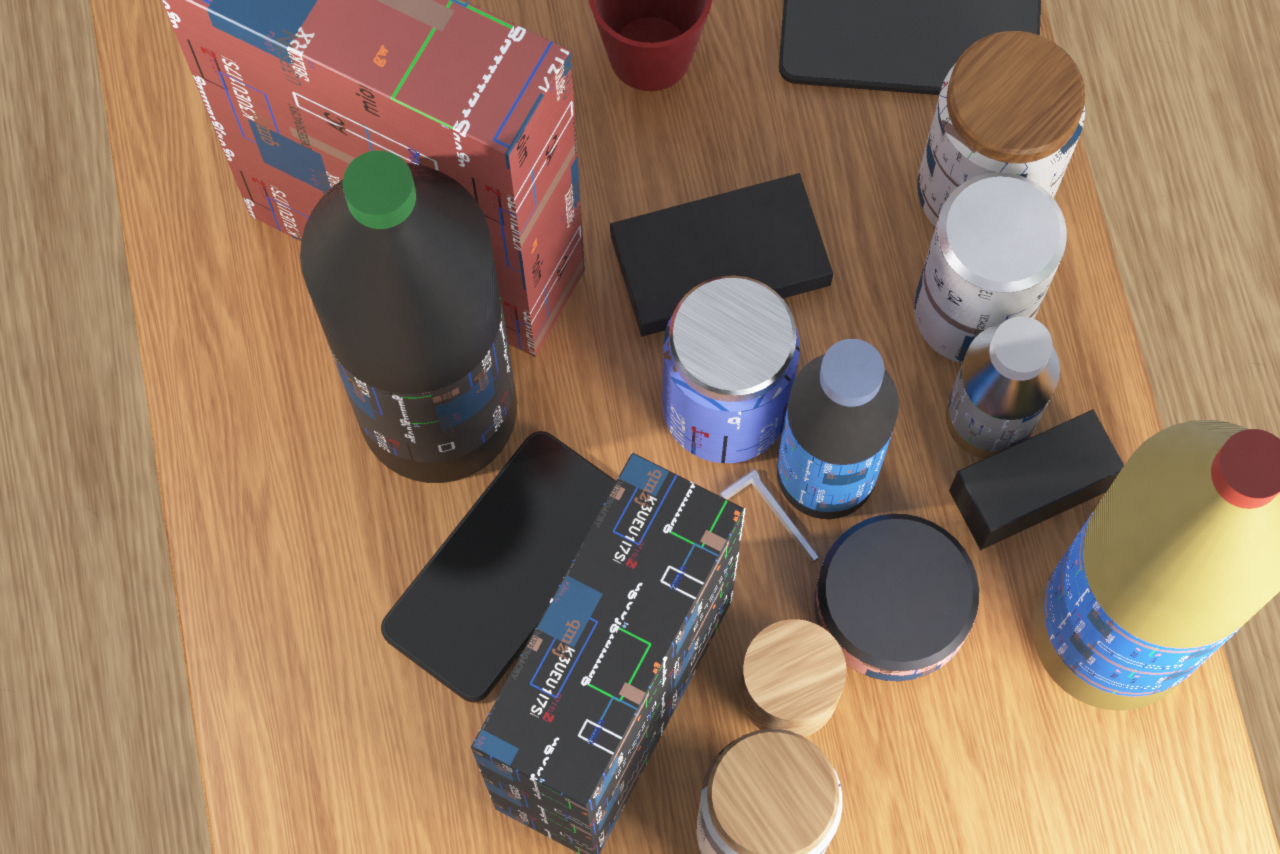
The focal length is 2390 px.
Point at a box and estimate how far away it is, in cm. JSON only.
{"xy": [719, 245], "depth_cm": 132.5}
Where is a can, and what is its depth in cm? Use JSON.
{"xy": [897, 596], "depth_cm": 125.0}
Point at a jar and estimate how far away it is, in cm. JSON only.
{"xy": [1003, 117], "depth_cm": 122.8}
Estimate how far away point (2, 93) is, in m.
2.411
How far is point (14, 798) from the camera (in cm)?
219.8
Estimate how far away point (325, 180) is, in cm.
122.6
